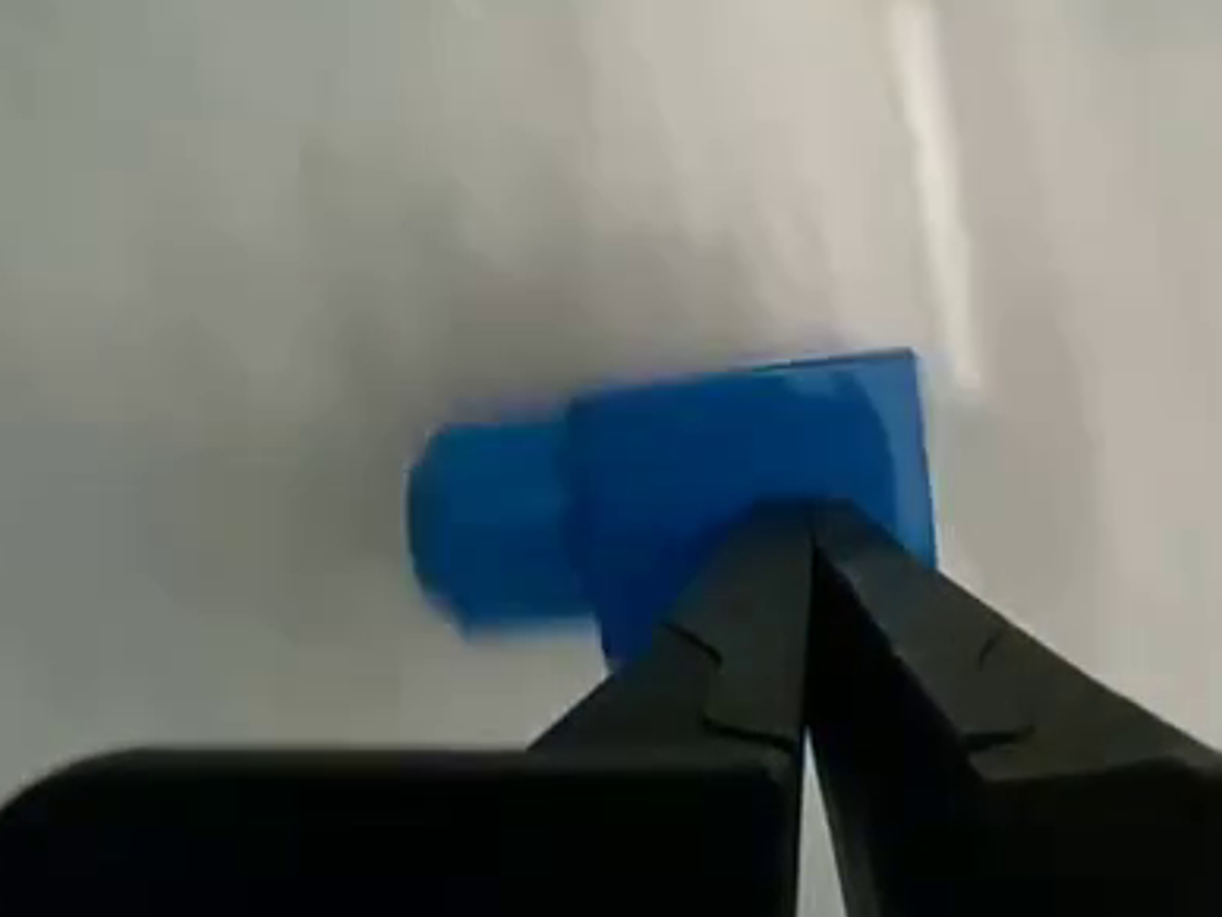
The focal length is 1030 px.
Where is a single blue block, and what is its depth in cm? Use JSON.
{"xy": [656, 493], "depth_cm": 10.1}
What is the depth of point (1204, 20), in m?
0.142
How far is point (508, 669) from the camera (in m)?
0.140
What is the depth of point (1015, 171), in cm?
14.2
